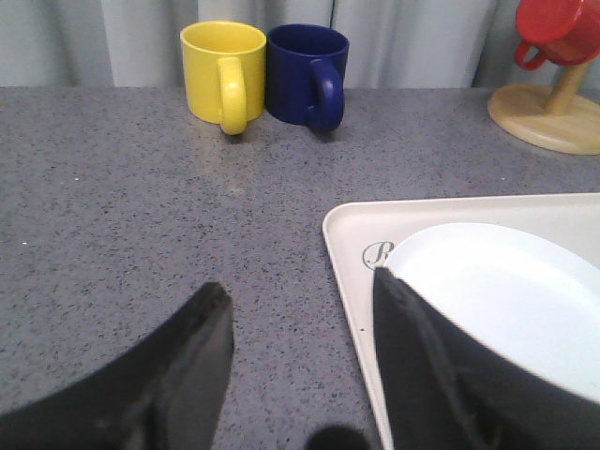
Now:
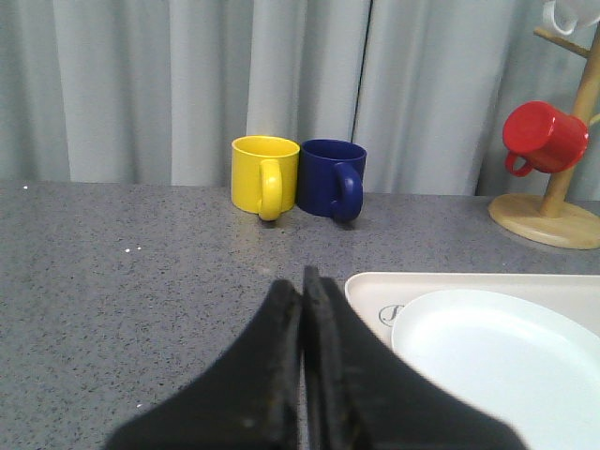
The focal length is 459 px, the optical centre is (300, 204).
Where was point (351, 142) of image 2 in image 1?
[330, 26]
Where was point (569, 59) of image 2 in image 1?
out of view
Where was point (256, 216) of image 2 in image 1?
[218, 127]
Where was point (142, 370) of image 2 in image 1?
[84, 347]
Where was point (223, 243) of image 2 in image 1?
[179, 166]
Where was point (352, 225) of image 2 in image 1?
[331, 135]
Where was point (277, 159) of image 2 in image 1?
[239, 57]
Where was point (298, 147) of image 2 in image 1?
[264, 38]
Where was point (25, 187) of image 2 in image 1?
out of view
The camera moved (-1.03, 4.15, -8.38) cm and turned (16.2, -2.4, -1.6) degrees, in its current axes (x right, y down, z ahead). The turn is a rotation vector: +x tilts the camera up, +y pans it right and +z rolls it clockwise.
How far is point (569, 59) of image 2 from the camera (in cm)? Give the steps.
Same point in image 1: out of view, so can't triangulate
Estimated depth ≈ 63.9 cm
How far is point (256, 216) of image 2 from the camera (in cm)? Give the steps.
Same point in image 1: (218, 127)
Lens distortion: small
With the camera's turn undone = (218, 127) rotated by (-16.2, 2.4, 1.6) degrees = (239, 256)
Shift in y = 256 − 216 = 40 px
Pixels from centre = 256 − 204 = 52 px
Depth = (focal length × move down − pixels from centre × move ahead) ÷ shift = (459 × 4.15 − 52 × (-8.38)) ÷ 40 = (1904.85 − (-435.76)) ÷ 40 = 2340.61 ÷ 40 = 58.5 cm
